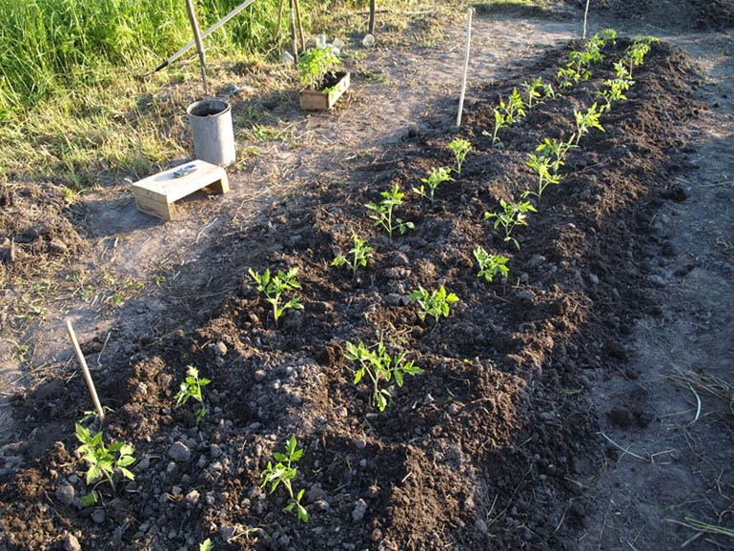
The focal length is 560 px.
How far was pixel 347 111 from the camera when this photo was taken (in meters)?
6.52

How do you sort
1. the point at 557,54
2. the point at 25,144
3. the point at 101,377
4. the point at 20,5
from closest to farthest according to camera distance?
1. the point at 101,377
2. the point at 25,144
3. the point at 20,5
4. the point at 557,54

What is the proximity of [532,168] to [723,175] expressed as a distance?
6.03ft

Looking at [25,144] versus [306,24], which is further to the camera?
[306,24]

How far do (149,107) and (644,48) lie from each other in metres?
6.06

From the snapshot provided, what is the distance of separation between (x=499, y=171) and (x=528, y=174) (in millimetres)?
280

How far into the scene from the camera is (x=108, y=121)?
6.00 metres

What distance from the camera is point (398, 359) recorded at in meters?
2.97

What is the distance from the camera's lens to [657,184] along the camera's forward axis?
16.8 ft

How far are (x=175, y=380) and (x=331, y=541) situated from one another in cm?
129

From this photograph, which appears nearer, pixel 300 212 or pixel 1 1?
pixel 300 212

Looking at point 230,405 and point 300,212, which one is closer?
point 230,405

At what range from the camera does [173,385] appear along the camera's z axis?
3129 mm

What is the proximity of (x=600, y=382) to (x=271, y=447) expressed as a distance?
1.96 m

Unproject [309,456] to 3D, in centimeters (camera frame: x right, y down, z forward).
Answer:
(-28, 89, 278)

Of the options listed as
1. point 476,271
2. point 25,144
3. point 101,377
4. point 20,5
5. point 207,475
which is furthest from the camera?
point 20,5

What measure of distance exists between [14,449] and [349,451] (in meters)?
1.68

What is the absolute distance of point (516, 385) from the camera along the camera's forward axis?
3.11 m

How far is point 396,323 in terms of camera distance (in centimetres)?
355

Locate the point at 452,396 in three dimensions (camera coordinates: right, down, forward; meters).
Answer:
(0.46, 0.65, 3.06)

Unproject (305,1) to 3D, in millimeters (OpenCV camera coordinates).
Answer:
(-1003, -4471, 9211)

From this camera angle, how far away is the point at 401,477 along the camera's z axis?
2635mm

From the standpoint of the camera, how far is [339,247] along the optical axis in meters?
4.12
